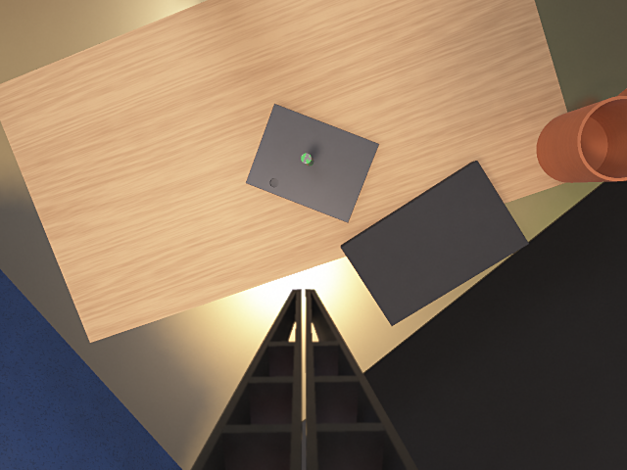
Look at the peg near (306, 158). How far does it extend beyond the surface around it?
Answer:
4.6 cm
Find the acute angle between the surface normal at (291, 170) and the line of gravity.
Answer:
0°
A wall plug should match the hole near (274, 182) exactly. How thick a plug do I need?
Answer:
1.1 cm
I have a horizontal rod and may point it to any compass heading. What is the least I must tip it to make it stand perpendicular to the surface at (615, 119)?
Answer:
0°
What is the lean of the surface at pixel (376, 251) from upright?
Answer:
90°
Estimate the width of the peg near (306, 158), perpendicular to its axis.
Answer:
1.1 cm
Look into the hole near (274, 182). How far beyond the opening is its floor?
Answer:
0.5 cm
